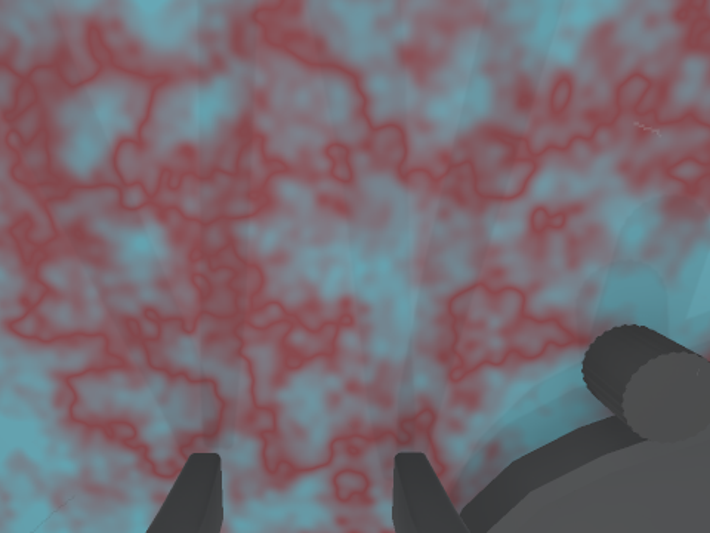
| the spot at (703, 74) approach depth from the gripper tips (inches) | 0.2 |
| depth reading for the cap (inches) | 4.1 |
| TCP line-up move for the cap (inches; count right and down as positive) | 2.8, -1.3 |
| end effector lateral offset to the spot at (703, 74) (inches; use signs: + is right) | 3.3 |
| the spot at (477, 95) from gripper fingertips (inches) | 3.8 |
